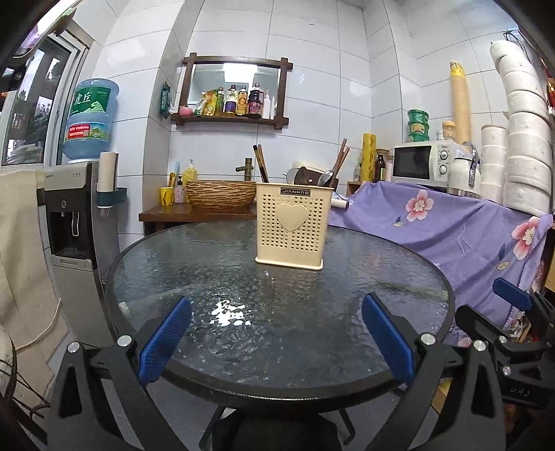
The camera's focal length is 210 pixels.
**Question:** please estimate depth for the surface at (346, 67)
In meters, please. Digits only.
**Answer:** 1.279

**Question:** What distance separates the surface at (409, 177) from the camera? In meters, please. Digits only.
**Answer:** 1.016

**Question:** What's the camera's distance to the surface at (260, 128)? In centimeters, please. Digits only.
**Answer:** 131.7

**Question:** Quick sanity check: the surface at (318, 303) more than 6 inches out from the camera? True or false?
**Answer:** True

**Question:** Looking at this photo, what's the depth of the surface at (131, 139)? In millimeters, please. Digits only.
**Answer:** 808

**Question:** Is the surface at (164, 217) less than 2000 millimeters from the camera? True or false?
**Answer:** True

